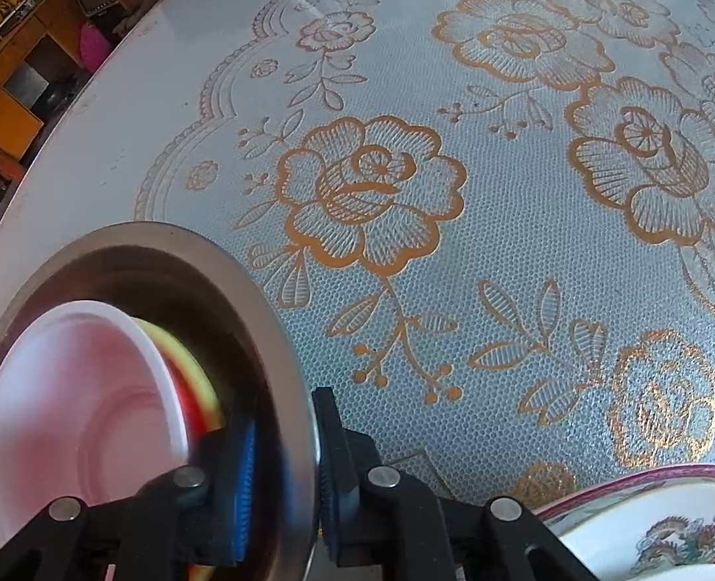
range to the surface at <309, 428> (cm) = 9.0
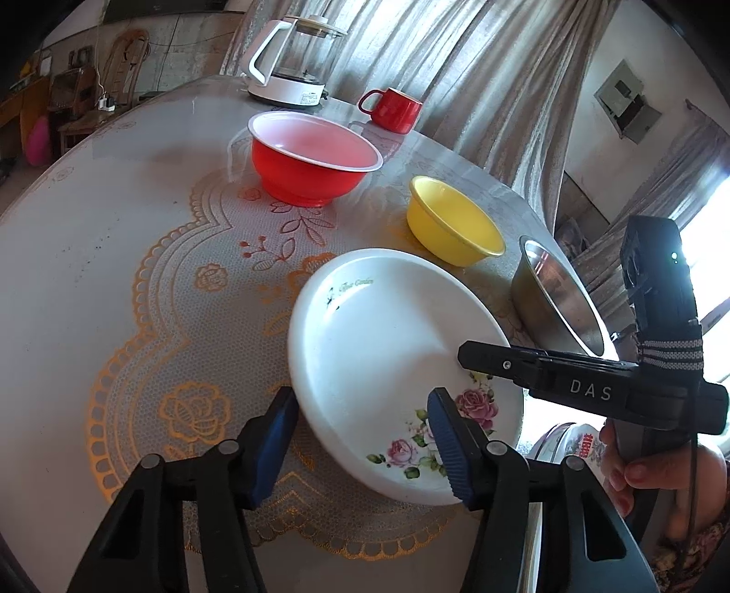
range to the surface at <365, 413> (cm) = 13.6
